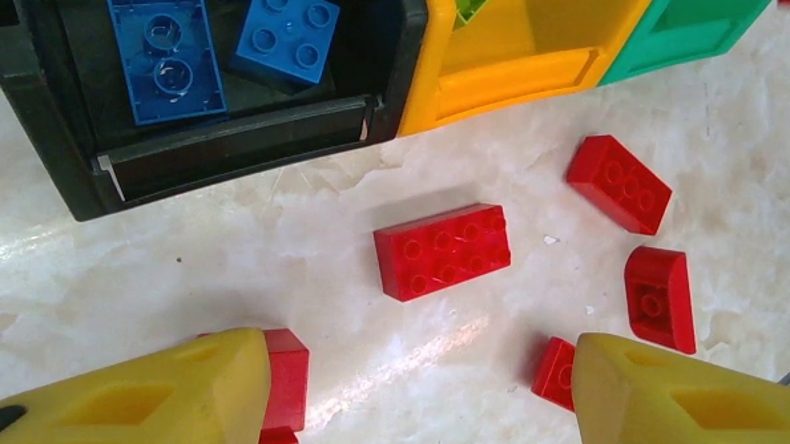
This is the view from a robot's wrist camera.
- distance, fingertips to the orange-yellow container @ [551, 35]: 22.7 centimetres.
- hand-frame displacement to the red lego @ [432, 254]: 0.6 centimetres right, then 7.3 centimetres down, then 13.3 centimetres forward.
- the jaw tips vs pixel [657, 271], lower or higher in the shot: Lower.
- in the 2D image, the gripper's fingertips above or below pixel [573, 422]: Above.
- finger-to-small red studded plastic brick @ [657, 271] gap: 26.4 centimetres.
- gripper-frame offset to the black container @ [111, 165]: 9.6 centimetres left, then 0.2 centimetres up, then 7.5 centimetres forward.
